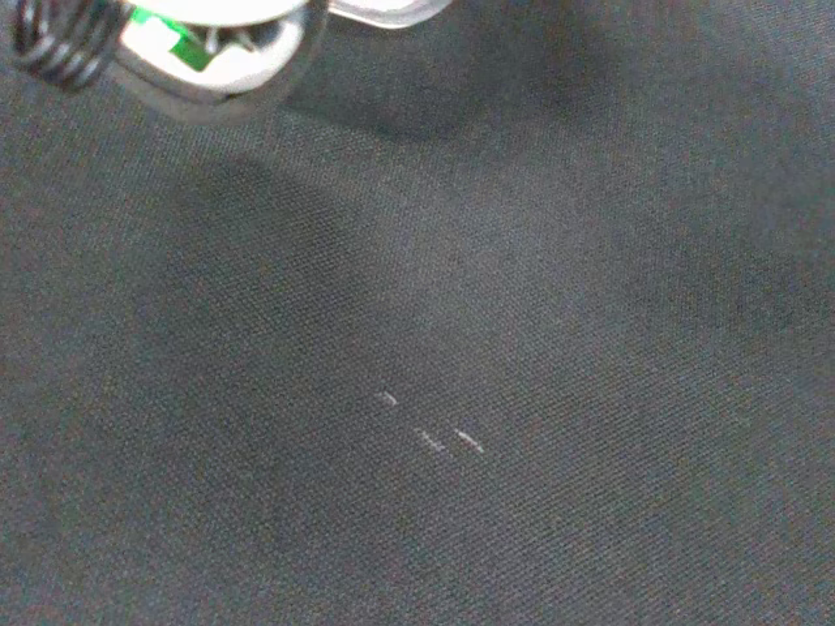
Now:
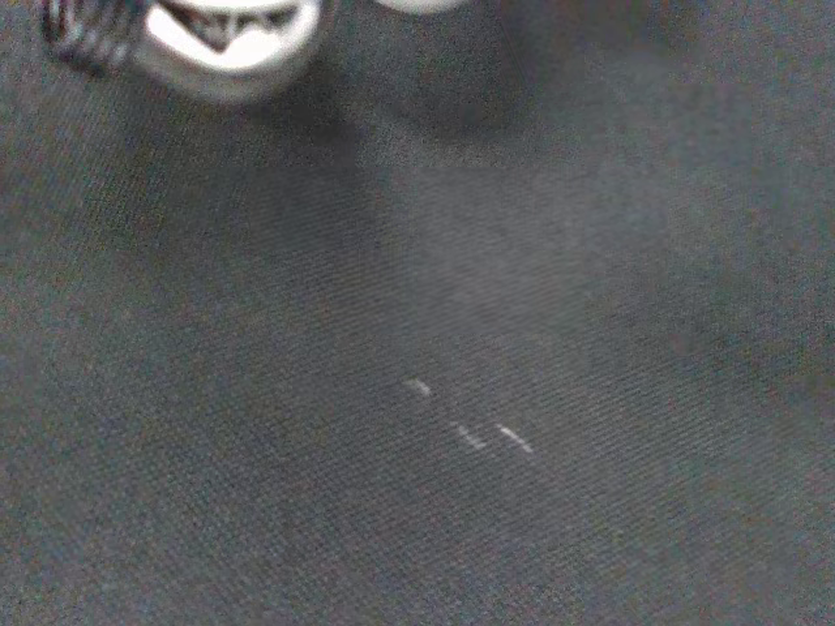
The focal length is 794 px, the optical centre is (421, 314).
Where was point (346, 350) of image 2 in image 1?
[324, 367]
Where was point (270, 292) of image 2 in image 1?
[258, 319]
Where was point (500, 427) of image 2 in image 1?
[457, 431]
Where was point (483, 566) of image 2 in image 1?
[442, 550]
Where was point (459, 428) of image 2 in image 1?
[422, 433]
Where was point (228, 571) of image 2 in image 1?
[228, 559]
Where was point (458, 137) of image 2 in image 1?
[421, 175]
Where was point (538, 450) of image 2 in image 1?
[489, 450]
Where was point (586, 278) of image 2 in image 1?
[532, 299]
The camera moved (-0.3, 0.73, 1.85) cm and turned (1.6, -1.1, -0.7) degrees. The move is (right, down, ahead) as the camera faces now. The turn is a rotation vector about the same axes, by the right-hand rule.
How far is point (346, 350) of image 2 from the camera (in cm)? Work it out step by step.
Same point in image 1: (324, 367)
Lens distortion: small
Corrected for the turn = (324, 367) rotated by (-1.6, 1.1, 0.7) degrees = (338, 388)
Disparity in y = 388 - 350 = 38 px
Pixels from centre = 388 - 314 = 74 px
Depth = (focal length * move down - pixels from centre * move ahead) / disparity = (794 * 0.73 - 74 * 1.85) / 38 = (579.62 - 136.9) / 38 = 442.72 / 38 = 11.7 cm
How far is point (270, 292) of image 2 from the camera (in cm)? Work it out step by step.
Same point in image 1: (258, 319)
Lens distortion: small
Corrected for the turn = (258, 319) rotated by (-1.6, 1.1, 0.7) degrees = (274, 339)
Disparity in y = 339 - 292 = 47 px
Pixels from centre = 339 - 314 = 25 px
Depth = (focal length * move down - pixels from centre * move ahead) / disparity = (794 * 0.73 - 25 * 1.85) / 47 = (579.62 - 46.25) / 47 = 533.37 / 47 = 11.3 cm
